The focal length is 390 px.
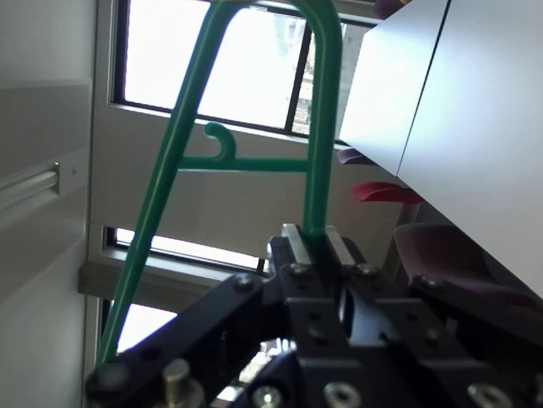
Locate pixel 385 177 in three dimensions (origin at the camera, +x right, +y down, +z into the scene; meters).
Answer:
(0.981, -0.229, 3.483)

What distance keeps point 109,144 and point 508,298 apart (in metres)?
3.253

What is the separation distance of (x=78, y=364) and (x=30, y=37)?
3.247 m

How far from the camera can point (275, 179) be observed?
137.82 inches

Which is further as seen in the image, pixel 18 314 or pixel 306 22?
pixel 306 22

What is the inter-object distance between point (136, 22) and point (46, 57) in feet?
3.452

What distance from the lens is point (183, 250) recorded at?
4018mm

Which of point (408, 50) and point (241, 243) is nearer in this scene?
point (408, 50)

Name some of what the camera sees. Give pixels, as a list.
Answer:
- green plastic hanger (323,113)

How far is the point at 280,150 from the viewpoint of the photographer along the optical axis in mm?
3441

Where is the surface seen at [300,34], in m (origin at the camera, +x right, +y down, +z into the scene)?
(0.236, -1.442, 3.333)

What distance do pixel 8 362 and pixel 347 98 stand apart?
3.386 metres

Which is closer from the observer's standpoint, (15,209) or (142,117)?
(15,209)

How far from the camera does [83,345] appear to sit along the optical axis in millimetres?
3991

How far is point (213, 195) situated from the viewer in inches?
139.57

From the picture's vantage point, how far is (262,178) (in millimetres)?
3497

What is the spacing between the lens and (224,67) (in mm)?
3399

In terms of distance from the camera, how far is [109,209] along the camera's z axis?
359.6 centimetres
